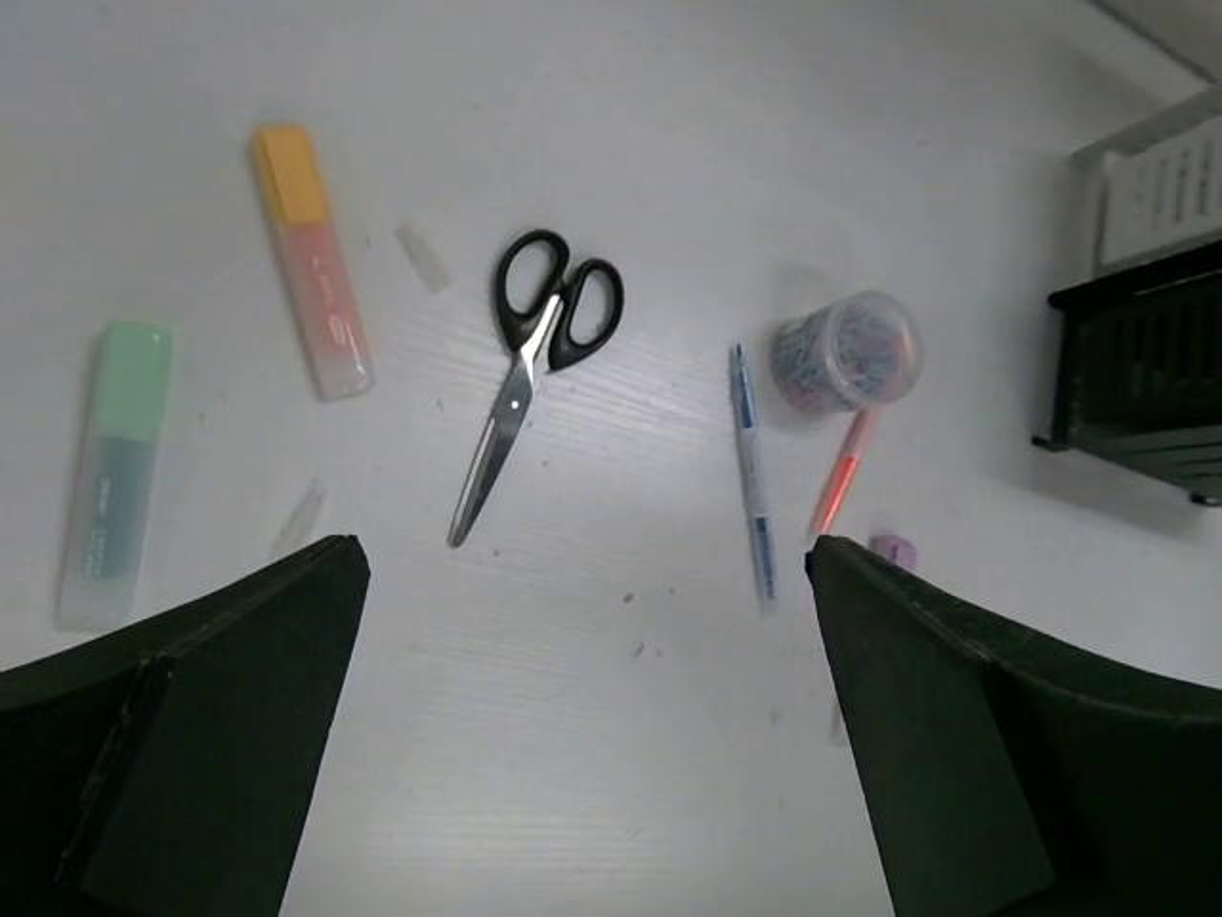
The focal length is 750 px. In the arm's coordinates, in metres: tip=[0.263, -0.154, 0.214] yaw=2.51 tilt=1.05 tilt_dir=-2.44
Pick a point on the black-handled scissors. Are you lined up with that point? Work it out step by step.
Black-handled scissors: at (527, 362)
Spot straight below the gripper: (427, 553)
Gap right in the image ≈ 0.043 m
Gap up in the image ≈ 0.091 m
Image right, in the arm's axes = (cos(yaw), sin(yaw)) = (cos(2.51), sin(2.51)) = (-0.807, 0.590)
Image up, in the arm's axes = (-sin(yaw), cos(yaw)) = (-0.590, -0.807)
Move = gap right * image right + gap up * image up = 0.043 * (-0.807, 0.590) + 0.091 * (-0.590, -0.807) = (-0.088, -0.048) m
Target = tip + move = (0.263, -0.154) + (-0.088, -0.048) = (0.175, -0.202) m
Distance to move = sqrt((-0.088)^2 + (-0.048)^2) = 0.100 m
Lined up (within 0.02 m)? 0.100 >= 0.02, so no
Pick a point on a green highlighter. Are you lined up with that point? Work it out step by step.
Green highlighter: at (115, 469)
Spot straight below the gripper: (427, 553)
Gap right in the image ≈ -0.120 m
Gap up in the image ≈ 0.032 m
Image right, in the arm's axes = (cos(yaw), sin(yaw)) = (cos(2.51), sin(2.51)) = (-0.807, 0.590)
Image up, in the arm's axes = (-sin(yaw), cos(yaw)) = (-0.590, -0.807)
Move = gap right * image right + gap up * image up = -0.120 * (-0.807, 0.590) + 0.032 * (-0.590, -0.807) = (0.078, -0.097) m
Target = tip + move = (0.263, -0.154) + (0.078, -0.097) = (0.341, -0.251) m
Distance to move = sqrt(0.078^2 + (-0.097)^2) = 0.124 m
Lined up (within 0.02 m)? 0.124 >= 0.02, so no
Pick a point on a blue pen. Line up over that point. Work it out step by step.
Blue pen: at (751, 469)
Spot straight below the gripper: (427, 553)
Gap right in the image ≈ 0.169 m
Gap up in the image ≈ 0.045 m
Image right, in the arm's axes = (cos(yaw), sin(yaw)) = (cos(2.51), sin(2.51)) = (-0.807, 0.590)
Image up, in the arm's axes = (-sin(yaw), cos(yaw)) = (-0.590, -0.807)
Move = gap right * image right + gap up * image up = 0.169 * (-0.807, 0.590) + 0.045 * (-0.590, -0.807) = (-0.163, 0.063) m
Target = tip + move = (0.263, -0.154) + (-0.163, 0.063) = (0.100, -0.091) m
Distance to move = sqrt((-0.163)^2 + 0.063^2) = 0.175 m
Lined up already (within 0.02 m)? 0.175 >= 0.02, so no
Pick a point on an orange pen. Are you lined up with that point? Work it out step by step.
Orange pen: at (841, 469)
Spot straight below the gripper: (427, 553)
Gap right in the image ≈ 0.229 m
Gap up in the image ≈ 0.048 m
Image right, in the arm's axes = (cos(yaw), sin(yaw)) = (cos(2.51), sin(2.51)) = (-0.807, 0.590)
Image up, in the arm's axes = (-sin(yaw), cos(yaw)) = (-0.590, -0.807)
Move = gap right * image right + gap up * image up = 0.229 * (-0.807, 0.590) + 0.048 * (-0.590, -0.807) = (-0.213, 0.096) m
Target = tip + move = (0.263, -0.154) + (-0.213, 0.096) = (0.050, -0.058) m
Distance to move = sqrt((-0.213)^2 + 0.096^2) = 0.234 m
Lined up (within 0.02 m)? 0.234 >= 0.02, so no
